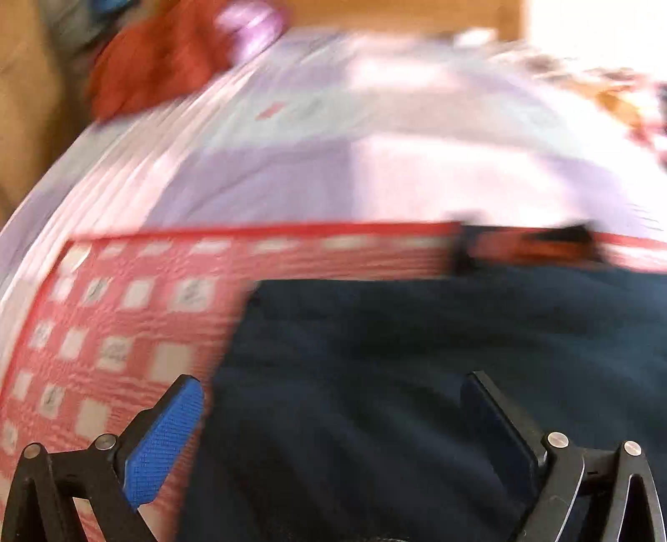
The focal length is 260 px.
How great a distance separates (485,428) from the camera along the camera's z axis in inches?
2.81

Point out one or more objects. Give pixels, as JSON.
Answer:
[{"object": "orange garment", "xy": [154, 70]}, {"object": "dark navy padded jacket", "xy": [417, 355]}]

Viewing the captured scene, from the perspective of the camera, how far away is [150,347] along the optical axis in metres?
0.199

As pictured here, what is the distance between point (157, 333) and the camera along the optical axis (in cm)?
20.7

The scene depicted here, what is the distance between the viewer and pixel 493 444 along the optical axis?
0.210 feet

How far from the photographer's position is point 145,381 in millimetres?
181

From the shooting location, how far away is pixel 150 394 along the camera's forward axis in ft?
0.571
